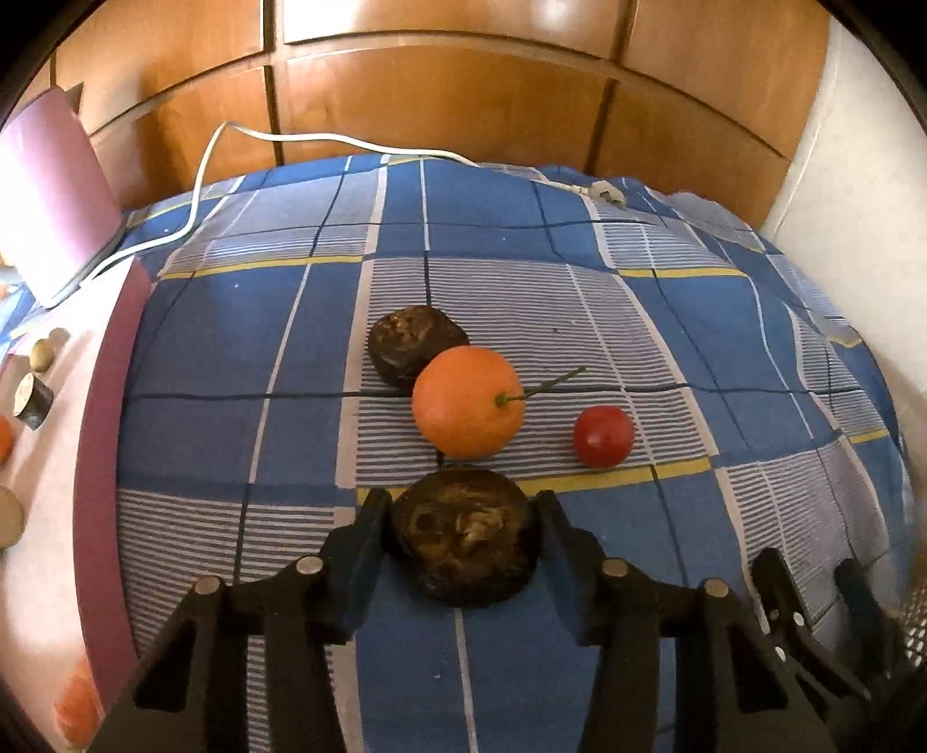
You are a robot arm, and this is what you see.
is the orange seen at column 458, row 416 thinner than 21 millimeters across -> no
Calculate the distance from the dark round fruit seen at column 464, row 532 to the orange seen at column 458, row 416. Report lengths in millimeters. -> About 37 millimeters.
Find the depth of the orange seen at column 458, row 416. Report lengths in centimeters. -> It's 11.5 centimeters away.
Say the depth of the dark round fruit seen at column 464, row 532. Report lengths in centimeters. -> About 10.2 centimeters from the camera.
